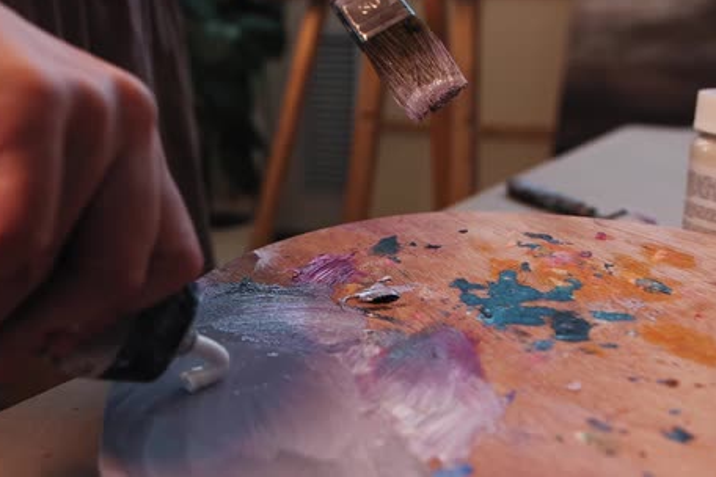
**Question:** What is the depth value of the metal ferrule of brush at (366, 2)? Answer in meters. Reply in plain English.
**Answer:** From the viewpoint of this photo, the metal ferrule of brush at (366, 2) is 0.577 meters away.

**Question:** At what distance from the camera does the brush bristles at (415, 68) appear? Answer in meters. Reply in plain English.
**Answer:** Looking through the camera, the brush bristles at (415, 68) is about 0.567 meters away.

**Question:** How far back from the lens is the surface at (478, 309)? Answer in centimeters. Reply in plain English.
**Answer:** The camera sees the surface at (478, 309) at a depth of 51.7 centimeters.

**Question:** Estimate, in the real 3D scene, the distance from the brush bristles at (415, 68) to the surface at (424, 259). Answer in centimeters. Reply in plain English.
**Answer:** The straight-line distance between the brush bristles at (415, 68) and the surface at (424, 259) is 9.8 centimeters.

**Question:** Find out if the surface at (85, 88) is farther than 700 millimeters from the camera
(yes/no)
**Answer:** No

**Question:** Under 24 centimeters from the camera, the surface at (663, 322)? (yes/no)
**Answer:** No

